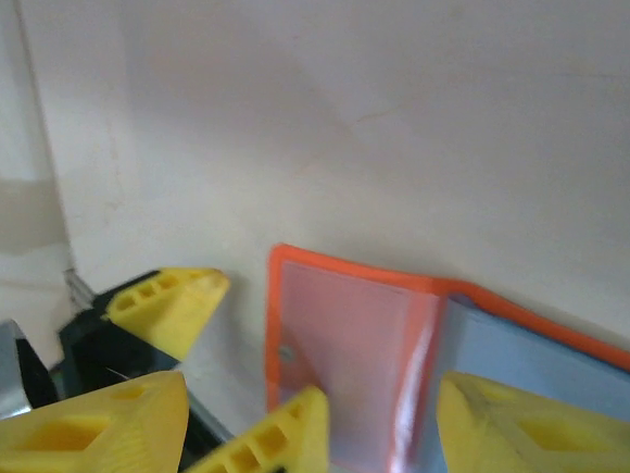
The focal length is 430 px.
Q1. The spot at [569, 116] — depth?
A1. Maybe 11.6 cm.

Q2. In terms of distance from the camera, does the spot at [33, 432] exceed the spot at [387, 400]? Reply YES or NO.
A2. NO

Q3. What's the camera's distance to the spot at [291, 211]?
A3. It's roughly 20.9 cm from the lens.

